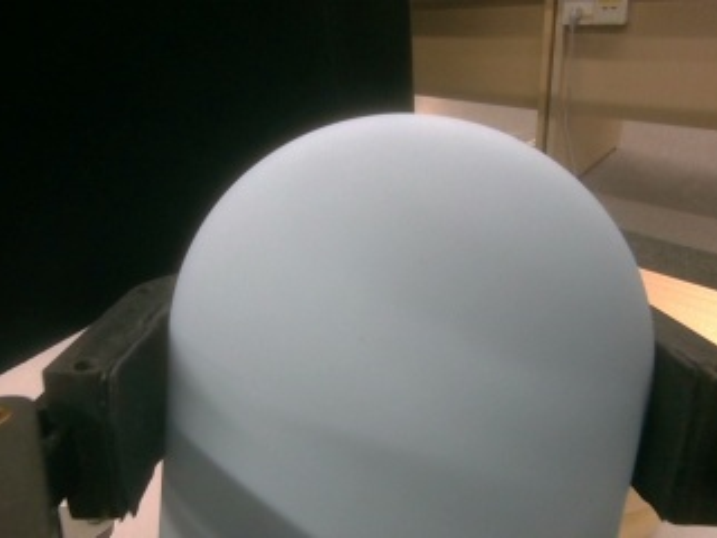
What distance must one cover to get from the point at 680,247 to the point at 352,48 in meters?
1.16

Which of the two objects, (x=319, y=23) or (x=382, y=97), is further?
(x=382, y=97)

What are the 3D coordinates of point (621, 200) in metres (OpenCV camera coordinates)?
(0.943, -0.246, 1.803)

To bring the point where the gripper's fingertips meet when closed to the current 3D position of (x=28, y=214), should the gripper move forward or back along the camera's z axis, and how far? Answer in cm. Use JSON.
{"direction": "forward", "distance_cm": 45.5}

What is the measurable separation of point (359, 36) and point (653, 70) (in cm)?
84.6

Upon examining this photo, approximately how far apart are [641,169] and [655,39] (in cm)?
68.8

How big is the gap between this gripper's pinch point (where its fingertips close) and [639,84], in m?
1.68

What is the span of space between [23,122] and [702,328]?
27.44 inches

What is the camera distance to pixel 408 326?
0.231ft

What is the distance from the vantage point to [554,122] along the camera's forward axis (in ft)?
5.51

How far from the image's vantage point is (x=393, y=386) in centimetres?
7.0

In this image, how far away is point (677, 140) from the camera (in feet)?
6.77

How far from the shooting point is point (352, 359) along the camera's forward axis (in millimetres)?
70

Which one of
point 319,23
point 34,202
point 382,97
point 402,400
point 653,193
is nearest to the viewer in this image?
point 402,400

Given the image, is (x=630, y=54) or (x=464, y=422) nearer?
(x=464, y=422)

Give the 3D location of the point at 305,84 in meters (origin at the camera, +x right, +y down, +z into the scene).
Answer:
(-0.137, -0.477, 1.248)

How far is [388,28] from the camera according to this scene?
1.32 meters

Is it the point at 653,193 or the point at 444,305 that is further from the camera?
the point at 653,193

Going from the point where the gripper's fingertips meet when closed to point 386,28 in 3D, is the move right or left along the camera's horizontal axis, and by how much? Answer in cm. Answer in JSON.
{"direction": "right", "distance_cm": 7.3}

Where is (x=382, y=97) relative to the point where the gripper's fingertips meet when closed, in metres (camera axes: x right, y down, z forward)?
(0.065, -0.507, 1.314)

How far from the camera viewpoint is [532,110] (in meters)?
1.87

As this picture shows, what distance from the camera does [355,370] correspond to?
7.0 centimetres

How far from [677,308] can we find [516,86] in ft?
4.82

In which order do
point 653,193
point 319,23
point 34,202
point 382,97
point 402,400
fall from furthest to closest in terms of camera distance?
1. point 653,193
2. point 382,97
3. point 319,23
4. point 34,202
5. point 402,400

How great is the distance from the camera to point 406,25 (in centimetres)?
130.9

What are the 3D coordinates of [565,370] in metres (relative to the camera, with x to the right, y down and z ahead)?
(0.030, 0.015, 0.072)

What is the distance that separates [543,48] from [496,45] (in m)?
0.16
